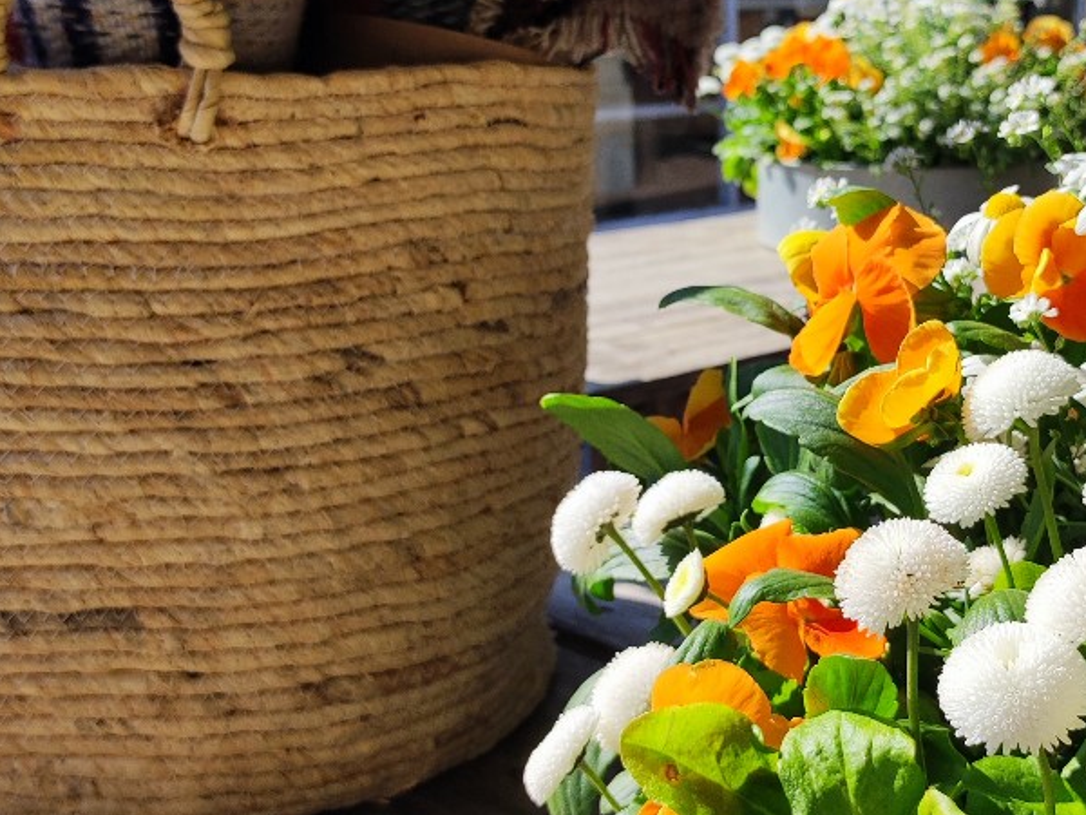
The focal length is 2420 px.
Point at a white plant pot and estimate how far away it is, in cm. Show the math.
Pixel: (895, 180)
Endpoints: (757, 198), (1048, 180)
Apparent span = √((1048 - 757)² + (198 - 180)²) = 292 px
Actual span ≈ 25.5 cm
Depth = focal length × actual span / apparent span = 2420 × 25.5 / 292 = 211.3 cm
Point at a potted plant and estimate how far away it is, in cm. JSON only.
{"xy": [914, 86], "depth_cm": 211.2}
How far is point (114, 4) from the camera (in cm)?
124.0
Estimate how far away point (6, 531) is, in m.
1.260
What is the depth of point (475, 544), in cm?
136.5
